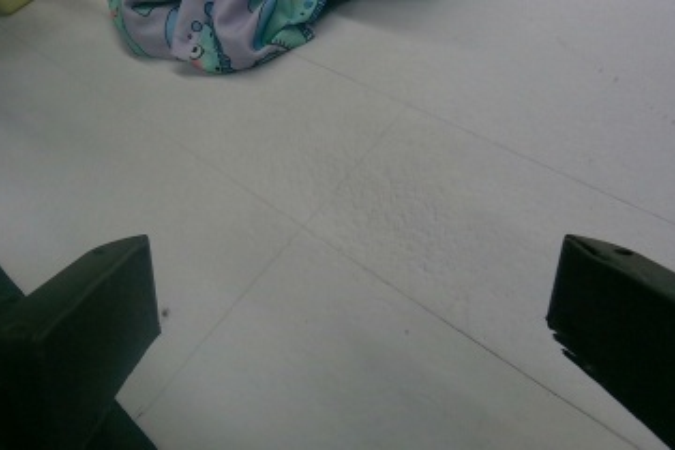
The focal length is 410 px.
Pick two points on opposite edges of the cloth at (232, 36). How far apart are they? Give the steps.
Actual size ≈ 12.4 cm
Opposite edges: (122, 36), (312, 36)
Apparent size = 312 - 122 = 190 px
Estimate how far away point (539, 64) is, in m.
0.225
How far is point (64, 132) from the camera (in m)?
0.252
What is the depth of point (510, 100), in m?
0.216
